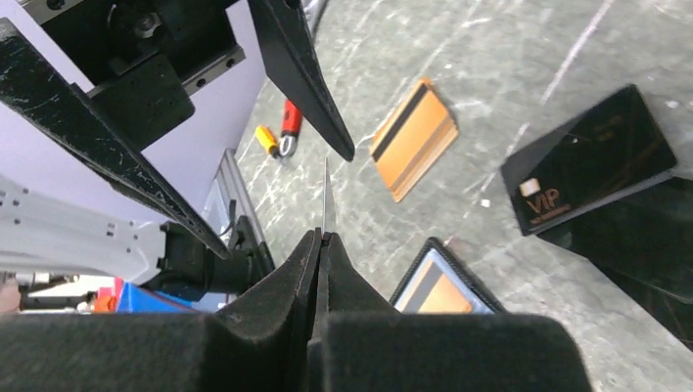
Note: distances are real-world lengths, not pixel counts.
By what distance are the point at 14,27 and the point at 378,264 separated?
313 millimetres

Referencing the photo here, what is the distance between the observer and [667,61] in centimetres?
22.5

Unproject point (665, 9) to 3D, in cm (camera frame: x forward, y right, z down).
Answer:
(23.0, 17.4, -10.2)

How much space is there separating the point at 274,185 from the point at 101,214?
0.735 feet

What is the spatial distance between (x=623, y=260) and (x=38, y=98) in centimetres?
27.5

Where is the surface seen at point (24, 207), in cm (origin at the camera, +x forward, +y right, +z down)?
(40.0, -31.1, 1.1)

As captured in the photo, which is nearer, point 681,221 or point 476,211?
point 681,221

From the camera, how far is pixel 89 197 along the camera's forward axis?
0.755 metres

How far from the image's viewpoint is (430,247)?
33.4cm

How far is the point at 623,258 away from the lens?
0.736 ft

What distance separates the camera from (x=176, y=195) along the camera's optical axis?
18.3 centimetres

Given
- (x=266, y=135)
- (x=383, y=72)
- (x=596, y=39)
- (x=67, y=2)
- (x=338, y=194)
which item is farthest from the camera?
(x=266, y=135)

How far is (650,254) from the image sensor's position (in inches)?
8.43

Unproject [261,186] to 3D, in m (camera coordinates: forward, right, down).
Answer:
(0.650, -0.130, -0.015)

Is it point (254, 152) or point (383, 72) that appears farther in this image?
point (254, 152)

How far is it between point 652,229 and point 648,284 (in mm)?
28

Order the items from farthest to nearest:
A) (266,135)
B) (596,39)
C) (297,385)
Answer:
(266,135) → (596,39) → (297,385)

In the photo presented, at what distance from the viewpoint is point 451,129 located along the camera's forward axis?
13.47 inches

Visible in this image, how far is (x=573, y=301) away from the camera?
0.802 ft

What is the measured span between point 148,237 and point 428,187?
341 millimetres

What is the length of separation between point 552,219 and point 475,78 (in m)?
0.135

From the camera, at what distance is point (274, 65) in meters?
0.211

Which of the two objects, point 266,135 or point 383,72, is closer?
point 383,72
